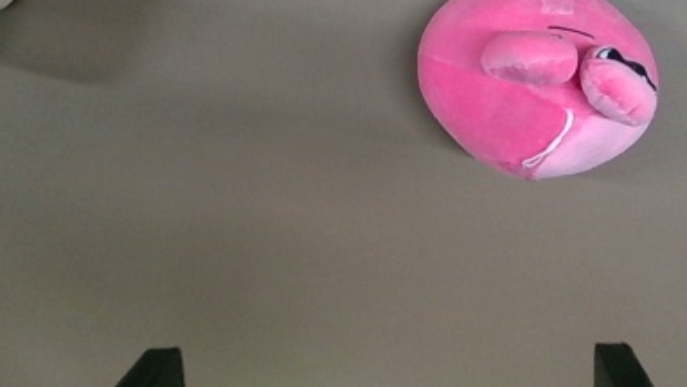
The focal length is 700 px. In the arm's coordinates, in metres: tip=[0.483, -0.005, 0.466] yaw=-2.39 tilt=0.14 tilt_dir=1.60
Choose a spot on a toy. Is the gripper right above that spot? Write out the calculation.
Toy: pixel (538, 78)
Going straight down, the gripper lands at: (461, 82)
Offset right in the picture ≈ 0.050 m
Offset up in the picture ≈ 0.016 m
Picture right, in the arm's axes = (cos(yaw), sin(yaw)) = (cos(-2.39), sin(-2.39)) = (-0.731, -0.683)
Picture up, in the arm's axes = (-sin(yaw), cos(yaw)) = (0.683, -0.731)
Move = offset right × picture right + offset up × picture up = 0.050 × (-0.731, -0.683) + 0.016 × (0.683, -0.731) = (-0.026, -0.046) m
Goal = tip + move = (0.483, -0.005) + (-0.026, -0.046) = (0.457, -0.051) m
Distance to move = √((-0.026)² + (-0.046)²) = 0.053 m
Lined up (within 0.02 m)? 0.053 ≥ 0.02, so no
